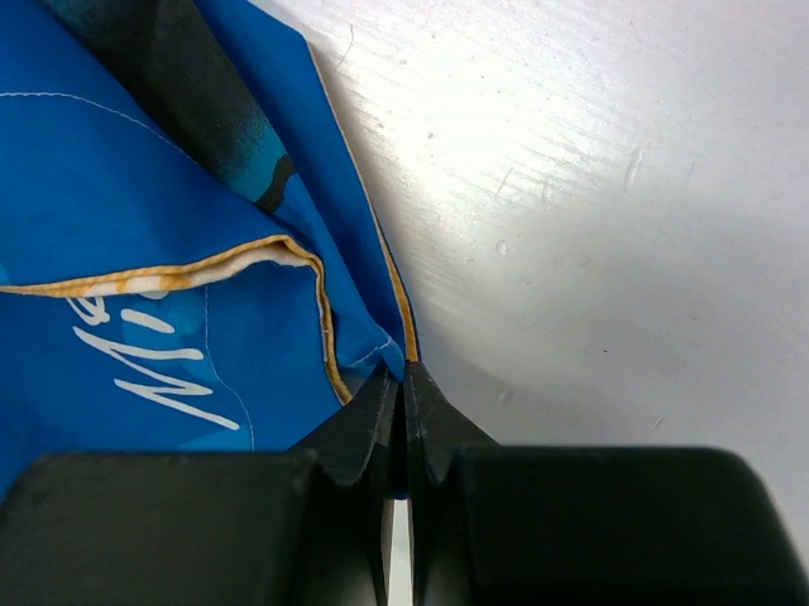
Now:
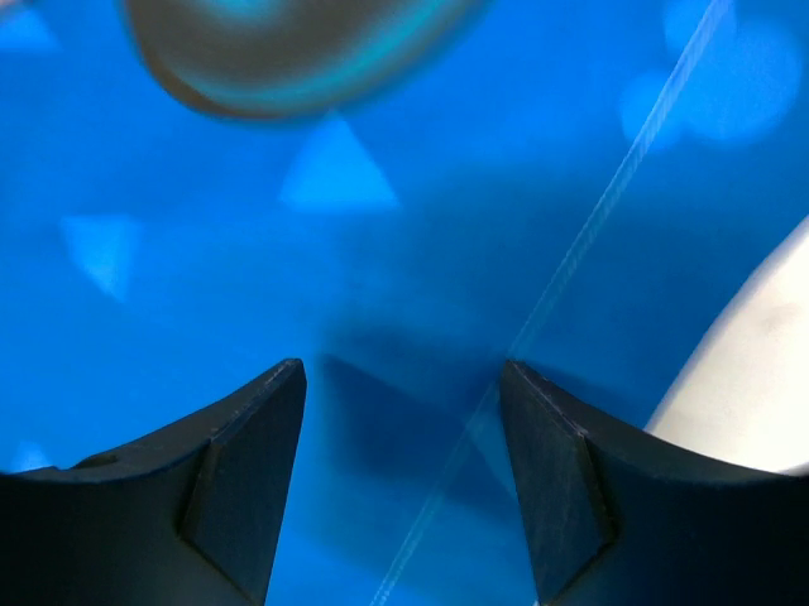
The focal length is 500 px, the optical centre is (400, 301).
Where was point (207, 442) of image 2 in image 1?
on the gripper
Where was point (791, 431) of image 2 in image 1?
[688, 25]
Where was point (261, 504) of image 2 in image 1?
on the gripper
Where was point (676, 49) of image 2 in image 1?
out of view
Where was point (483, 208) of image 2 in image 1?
out of view
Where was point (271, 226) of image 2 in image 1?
out of view
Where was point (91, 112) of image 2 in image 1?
out of view
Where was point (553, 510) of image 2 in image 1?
on the gripper
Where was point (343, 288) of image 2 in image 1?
out of view
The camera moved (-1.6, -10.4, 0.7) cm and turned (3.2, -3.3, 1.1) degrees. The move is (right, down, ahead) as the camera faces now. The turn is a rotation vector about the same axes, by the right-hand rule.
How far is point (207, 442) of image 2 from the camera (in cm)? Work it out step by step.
Same point in image 1: it moves with the camera, so can't triangulate
Depth by eye ≈ 8.4 cm
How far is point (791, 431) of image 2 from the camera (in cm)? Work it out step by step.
Same point in image 1: (688, 25)
Lens distortion: small
Corrected for the turn = (688, 25) rotated by (-3.2, 3.3, -1.1) degrees = (713, 46)
Shift in y = 46 - 431 = -385 px
Pixels from centre = 46 - 301 = -255 px
Depth = (focal length × move down - pixels from centre × move ahead) / shift = (500 × (-10.4) - (-255) × 0.7) / (-385) = (-5200 - (-178.5)) / (-385) = -5021.5 / (-385) = 13.0 cm
